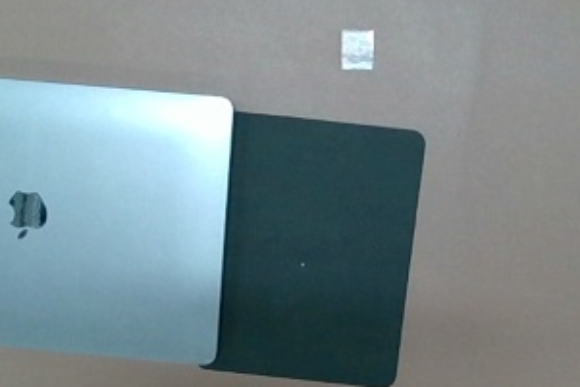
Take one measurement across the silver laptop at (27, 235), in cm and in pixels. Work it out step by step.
True size ~ 20.7 cm
Endpoints: (18, 345), (40, 84)
Size in the image = sqrt((40 - 18)**2 + (345 - 84)**2) = 262 px
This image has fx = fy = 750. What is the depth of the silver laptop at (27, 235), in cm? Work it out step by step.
Depth = focal length * true size / size in the image = 750 * 20.7 / 262 = 59.3 cm
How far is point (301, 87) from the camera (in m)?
0.574
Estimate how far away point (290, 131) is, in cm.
57.8
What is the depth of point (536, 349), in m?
0.598
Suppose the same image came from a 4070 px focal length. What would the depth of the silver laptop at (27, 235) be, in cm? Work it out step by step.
Depth = focal length * true size / size in the image = 4070 * 20.7 / 262 = 321.6 cm
